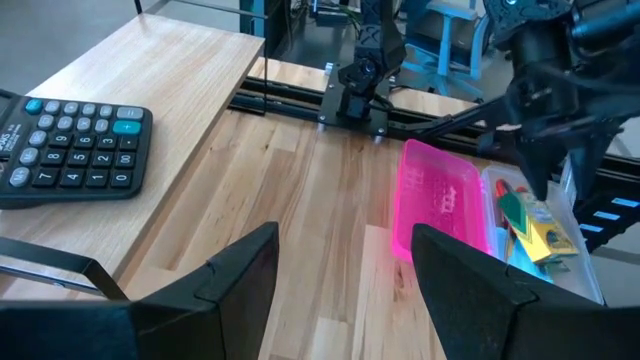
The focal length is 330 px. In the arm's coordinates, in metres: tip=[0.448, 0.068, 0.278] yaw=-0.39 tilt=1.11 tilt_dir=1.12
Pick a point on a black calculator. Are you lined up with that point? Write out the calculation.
Black calculator: at (74, 143)
Going straight down, the gripper lands: below the picture
Error right in the picture ≈ -0.216 m
Error up in the picture ≈ 0.158 m
Picture right, in the arm's axes = (cos(yaw), sin(yaw)) = (cos(-0.39), sin(-0.39)) = (0.925, -0.380)
Picture up, in the arm's axes = (-sin(yaw), cos(yaw)) = (0.380, 0.925)
Move = error right × picture right + error up × picture up = -0.216 × (0.925, -0.380) + 0.158 × (0.380, 0.925) = (-0.140, 0.228) m
Target = tip + move = (0.448, 0.068) + (-0.140, 0.228) = (0.308, 0.296) m
Length of the move = √((-0.140)² + 0.228²) = 0.268 m
Lined up (within 0.02 m)? 0.268 ≥ 0.02, so no
